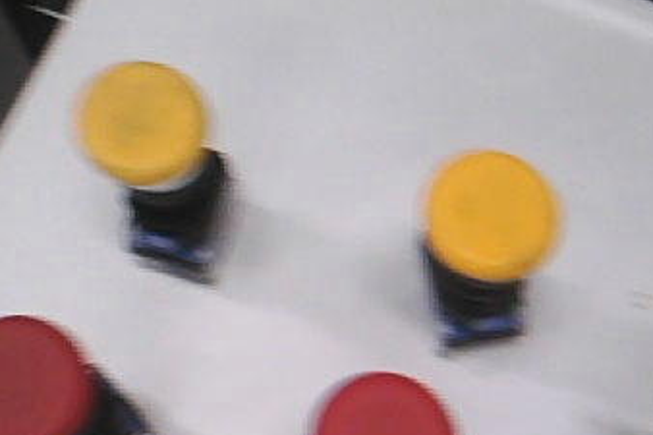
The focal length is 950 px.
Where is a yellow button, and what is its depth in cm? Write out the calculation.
Position in the image: (495, 213)
Edges: (427, 216), (561, 216)
Apparent span = 561 − 427 = 134 px
True span ≈ 3.7 cm
Depth = focal length × true span ÷ apparent span = 950 × 3.7 ÷ 134 = 26.2 cm
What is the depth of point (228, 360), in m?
0.323
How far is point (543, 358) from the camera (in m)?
0.325
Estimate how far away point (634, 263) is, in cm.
33.6
